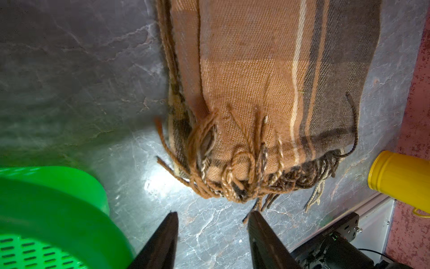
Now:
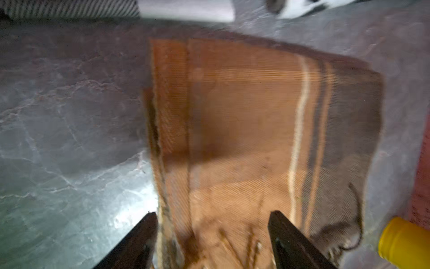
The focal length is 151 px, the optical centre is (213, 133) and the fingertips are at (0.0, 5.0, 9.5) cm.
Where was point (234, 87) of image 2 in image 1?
out of view
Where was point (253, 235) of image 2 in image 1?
[260, 111]
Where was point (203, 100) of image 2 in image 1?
out of view
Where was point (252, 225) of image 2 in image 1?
[258, 106]
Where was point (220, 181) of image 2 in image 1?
[228, 56]
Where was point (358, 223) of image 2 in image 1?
[353, 133]
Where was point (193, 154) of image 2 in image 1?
[202, 15]
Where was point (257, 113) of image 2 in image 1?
out of view
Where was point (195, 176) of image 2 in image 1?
[204, 41]
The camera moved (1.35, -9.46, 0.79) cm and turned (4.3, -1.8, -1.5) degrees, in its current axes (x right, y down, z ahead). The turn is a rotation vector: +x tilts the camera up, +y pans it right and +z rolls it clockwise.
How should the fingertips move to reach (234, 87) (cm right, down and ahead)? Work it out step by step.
Same point in image 1: out of view, so can't triangulate
Depth ≈ 11.8 cm
Right of the camera ≈ 1.7 cm
Down from the camera ≈ -3.4 cm
Offset = (right, down, depth) - fingertips = (1.7, -3.4, 11.8) - (0.0, 5.0, 9.5) = (1.7, -8.4, 2.3) cm
Would the fingertips close on that exact spot? no
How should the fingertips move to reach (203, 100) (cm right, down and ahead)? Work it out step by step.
Same point in image 1: out of view, so can't triangulate
Depth ≈ 11.3 cm
Right of the camera ≈ -0.7 cm
Down from the camera ≈ -2.3 cm
Offset = (right, down, depth) - fingertips = (-0.7, -2.3, 11.3) - (0.0, 5.0, 9.5) = (-0.7, -7.3, 1.8) cm
Would the fingertips close on that exact spot? no
